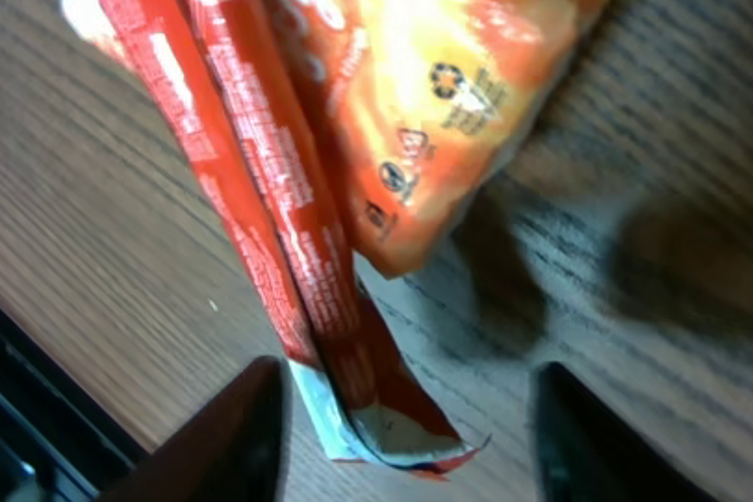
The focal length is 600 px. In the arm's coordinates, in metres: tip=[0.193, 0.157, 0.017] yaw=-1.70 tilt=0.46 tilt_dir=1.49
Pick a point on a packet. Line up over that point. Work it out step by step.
Packet: at (188, 23)
Where the gripper would land: (479, 293)
Gap right in the image ≈ -0.030 m
Gap up in the image ≈ 0.056 m
Image right, in the arm's axes = (cos(yaw), sin(yaw)) = (cos(-1.70), sin(-1.70)) = (-0.129, -0.992)
Image up, in the arm's axes = (-sin(yaw), cos(yaw)) = (0.992, -0.129)
Move = gap right × image right + gap up × image up = -0.030 × (-0.129, -0.992) + 0.056 × (0.992, -0.129) = (0.059, 0.023) m
New position = tip + move = (0.193, 0.157) + (0.059, 0.023) = (0.252, 0.180) m
Length of the move = √(0.059² + 0.023²) = 0.063 m
Already lined up (within 0.02 m)? 0.063 ≥ 0.02, so no
